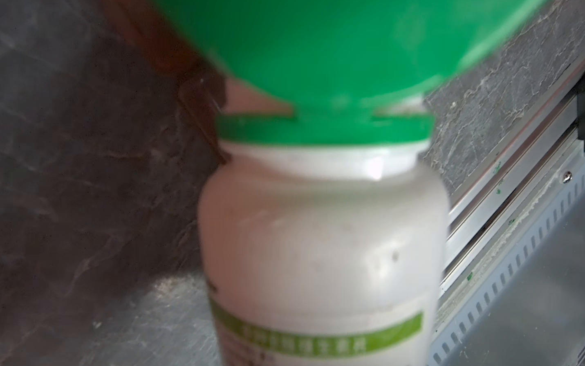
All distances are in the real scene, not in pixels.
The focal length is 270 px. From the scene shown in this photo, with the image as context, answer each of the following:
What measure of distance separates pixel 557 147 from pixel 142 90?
0.938ft

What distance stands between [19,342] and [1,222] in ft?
0.14

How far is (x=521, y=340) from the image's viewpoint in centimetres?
28.5

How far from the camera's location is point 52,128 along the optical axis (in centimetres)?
9.2

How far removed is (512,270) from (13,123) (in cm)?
32.5

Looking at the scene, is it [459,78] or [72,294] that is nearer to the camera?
[72,294]

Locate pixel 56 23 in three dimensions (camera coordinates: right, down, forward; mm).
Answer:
(-63, -40, 86)

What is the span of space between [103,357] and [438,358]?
23.5 centimetres

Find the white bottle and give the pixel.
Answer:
(321, 257)

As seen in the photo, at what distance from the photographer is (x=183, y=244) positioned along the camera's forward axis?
11.4 centimetres

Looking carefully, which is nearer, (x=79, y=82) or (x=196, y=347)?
(x=79, y=82)

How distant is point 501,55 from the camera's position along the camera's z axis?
0.507 ft

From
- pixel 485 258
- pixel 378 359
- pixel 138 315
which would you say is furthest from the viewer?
pixel 485 258

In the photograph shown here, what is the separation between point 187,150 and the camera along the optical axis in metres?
0.11

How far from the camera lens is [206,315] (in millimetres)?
125

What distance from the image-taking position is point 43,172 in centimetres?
9.3

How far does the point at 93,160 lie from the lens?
0.318 ft

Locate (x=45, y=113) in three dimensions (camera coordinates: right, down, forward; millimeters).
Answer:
(-70, -18, 90)
